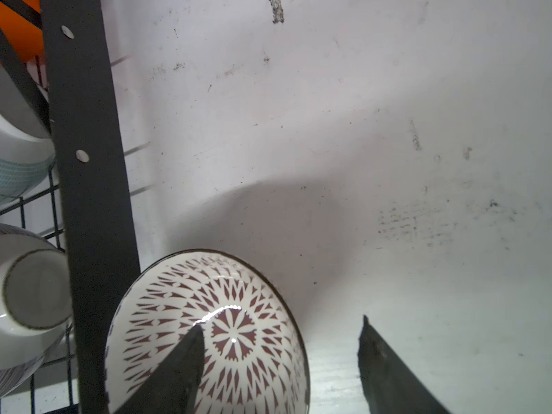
In this picture, how far from the camera is the surface at (547, 184) in cm? Answer: 13.6
What is the Euclidean distance between the surface at (256, 282) and the surface at (547, 184) in cm? Answer: 18.6
Please report the distance between the lens and the surface at (428, 375). (Unit: cm) Answer: 14.1
Can you measure the surface at (479, 365) to the surface at (428, 375) in cm? Answer: 2.9
How far does the surface at (386, 264) lie from the point of view of this shot in cm? Answer: 15.4
is the surface at (479, 365) closer than 26 cm to the camera
(yes/no) Answer: Yes.
How far does the camera sit from the surface at (267, 53) in cm? Answer: 19.3
Straight-line distance, the surface at (319, 295) to the surface at (386, 264) in cm? Answer: 4.9
